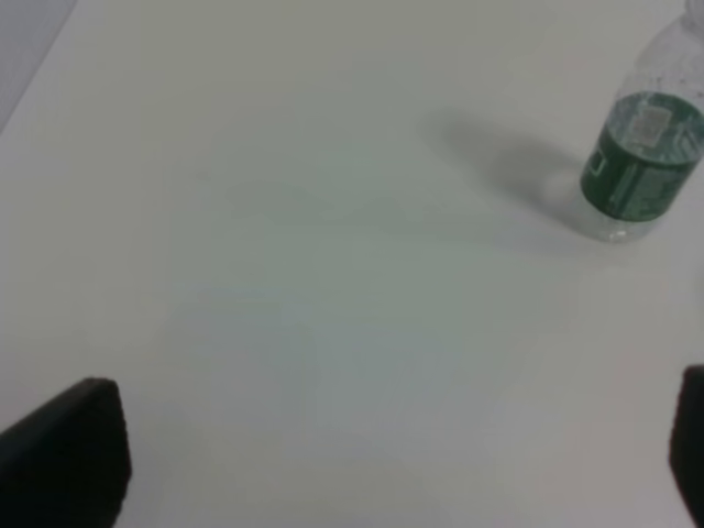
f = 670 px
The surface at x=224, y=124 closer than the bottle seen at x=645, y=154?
No
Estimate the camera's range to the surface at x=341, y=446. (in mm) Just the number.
314
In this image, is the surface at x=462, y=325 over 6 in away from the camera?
Yes
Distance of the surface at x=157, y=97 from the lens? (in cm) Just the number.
48
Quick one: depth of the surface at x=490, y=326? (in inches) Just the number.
14
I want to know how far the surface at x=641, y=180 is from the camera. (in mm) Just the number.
356
